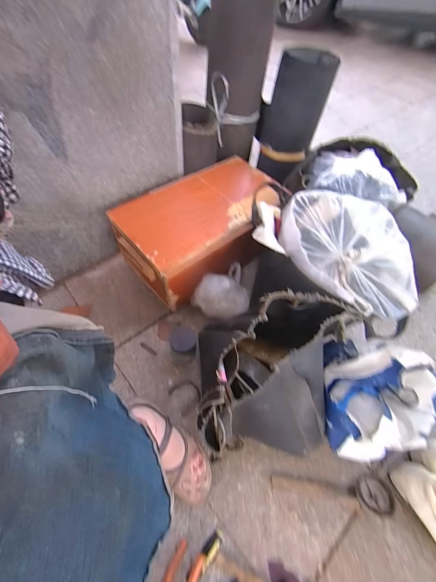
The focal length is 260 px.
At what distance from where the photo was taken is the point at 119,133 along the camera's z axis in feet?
1.928

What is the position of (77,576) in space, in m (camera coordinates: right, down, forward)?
(-0.086, 0.174, 0.157)

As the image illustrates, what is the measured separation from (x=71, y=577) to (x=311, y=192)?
2.075 ft

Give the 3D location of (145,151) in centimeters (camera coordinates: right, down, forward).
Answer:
(-18.7, -35.8, 66.1)

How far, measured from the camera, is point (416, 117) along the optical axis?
1.525 meters

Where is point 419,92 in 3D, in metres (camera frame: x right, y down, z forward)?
(1.339, -1.316, 1.710)

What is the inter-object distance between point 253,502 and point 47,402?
18.85 inches

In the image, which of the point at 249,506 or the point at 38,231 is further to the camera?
the point at 38,231

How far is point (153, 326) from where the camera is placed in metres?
0.691

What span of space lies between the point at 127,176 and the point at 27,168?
0.220m

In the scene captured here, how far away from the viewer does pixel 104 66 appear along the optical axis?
1.624 feet

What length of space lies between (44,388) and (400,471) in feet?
2.201

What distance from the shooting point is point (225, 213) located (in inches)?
26.52

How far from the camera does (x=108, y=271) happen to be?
2.514 ft

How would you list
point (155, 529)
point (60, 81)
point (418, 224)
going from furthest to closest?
point (418, 224) > point (60, 81) > point (155, 529)

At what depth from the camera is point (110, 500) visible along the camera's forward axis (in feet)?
0.662

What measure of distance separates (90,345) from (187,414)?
1.102ft

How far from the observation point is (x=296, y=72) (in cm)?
66.2

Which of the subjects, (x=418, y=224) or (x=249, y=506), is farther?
(x=418, y=224)

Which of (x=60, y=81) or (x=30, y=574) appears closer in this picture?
(x=30, y=574)

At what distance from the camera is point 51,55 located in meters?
0.436

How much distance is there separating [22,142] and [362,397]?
80.4 cm

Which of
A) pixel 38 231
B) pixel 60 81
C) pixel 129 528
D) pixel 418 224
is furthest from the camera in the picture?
pixel 418 224
